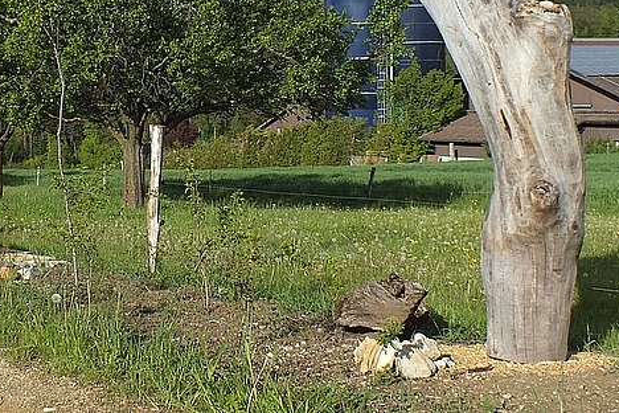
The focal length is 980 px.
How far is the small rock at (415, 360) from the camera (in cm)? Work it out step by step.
Opposite edges: (395, 365), (435, 365)
Actual size ≈ 27.3 cm
Size in pixels = 435 − 395 = 40 px
Distance from the camera = focal length × actual size / size in pixels = 980 × 27.3 / 40 = 668.9 cm
